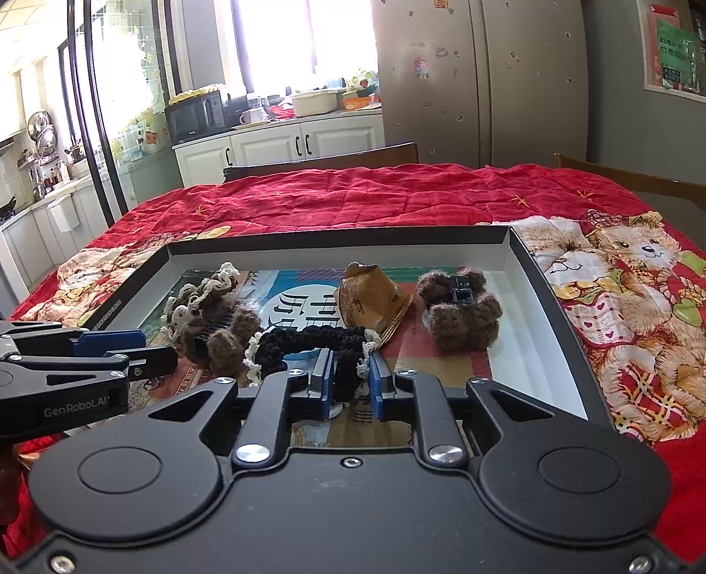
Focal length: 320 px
> How far away from the viewer does pixel x=153, y=394 sit?
A: 106.7 cm B: 17.6 cm C: 58.5 cm D: 32.1 cm
B
> Along the viewing direction, how far away is pixel x=147, y=268?
A: 26.7 cm B: 45.7 cm
A
> From where this photo was taken, how far away is pixel x=273, y=92?
A: 189.4 cm B: 396.0 cm
A
> Where along the depth axis is pixel x=337, y=439, counting from the camera?
A: 25.3 cm B: 14.6 cm
B
> Judging from the image, how far is pixel x=305, y=242 from pixel x=351, y=244?
A: 5.8 cm B: 3.9 cm
B
